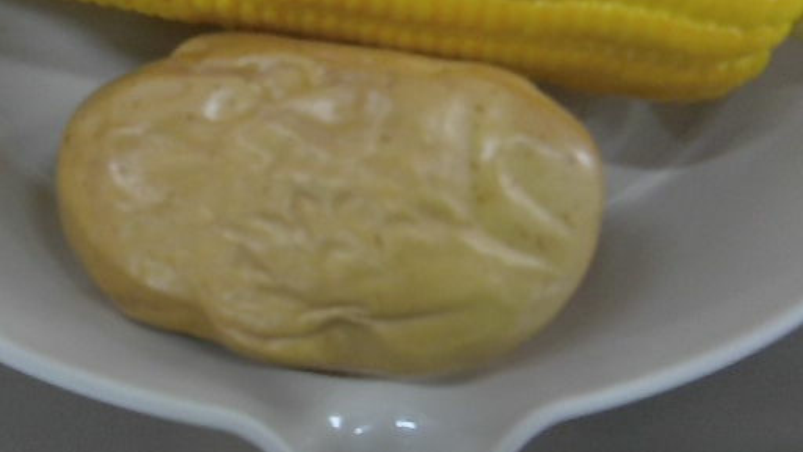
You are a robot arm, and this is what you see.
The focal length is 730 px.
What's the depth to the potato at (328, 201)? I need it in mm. roughly 124 mm
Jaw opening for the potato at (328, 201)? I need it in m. roughly 0.059 m
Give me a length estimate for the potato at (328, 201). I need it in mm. roughly 98 mm
